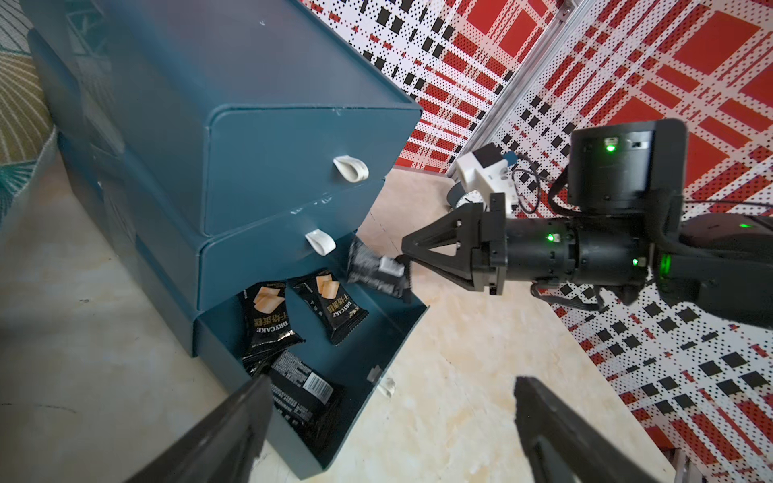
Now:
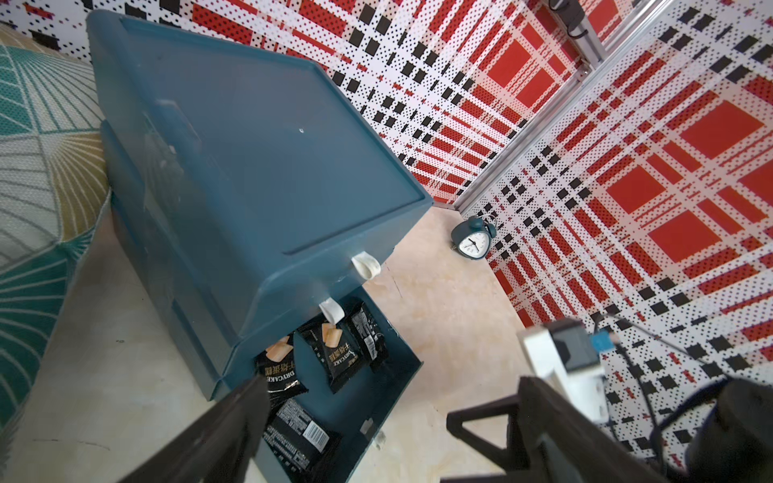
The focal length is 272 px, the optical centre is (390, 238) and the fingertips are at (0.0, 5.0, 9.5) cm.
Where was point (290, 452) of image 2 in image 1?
[290, 405]
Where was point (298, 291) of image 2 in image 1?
[272, 186]
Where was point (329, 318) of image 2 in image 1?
[319, 250]
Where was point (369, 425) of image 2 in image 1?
[376, 372]
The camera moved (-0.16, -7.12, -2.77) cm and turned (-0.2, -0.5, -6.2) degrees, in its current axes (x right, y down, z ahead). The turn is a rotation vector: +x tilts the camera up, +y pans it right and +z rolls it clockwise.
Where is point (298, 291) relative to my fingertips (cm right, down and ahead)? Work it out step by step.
Same point in image 1: (272, 186)
Lens distortion: small
With the camera's turn undone = (272, 186) rotated by (0.2, 0.5, 6.2) degrees = (281, 173)
Disparity in y = 173 − 291 = -118 px
Pixels from centre = 173 − 238 = -65 px
Depth = (focal length × move down − pixels from centre × move ahead) ÷ disparity = (272 × (-7.12) − (-65) × (-2.77)) ÷ (-118) = (-1936.64 − 180.05) ÷ (-118) = -2116.69 ÷ (-118) = 17.9 cm
Right of the camera ≈ -6.1 cm
Down from the camera ≈ 3.3 cm
From the fingertips = (right, down, depth) − fingertips = (-6.1, 3.3, 17.9) − (0.0, 5.0, 9.5) = (-6.1, -1.7, 8.4) cm
If I closed now, would that point be between the fingertips? no
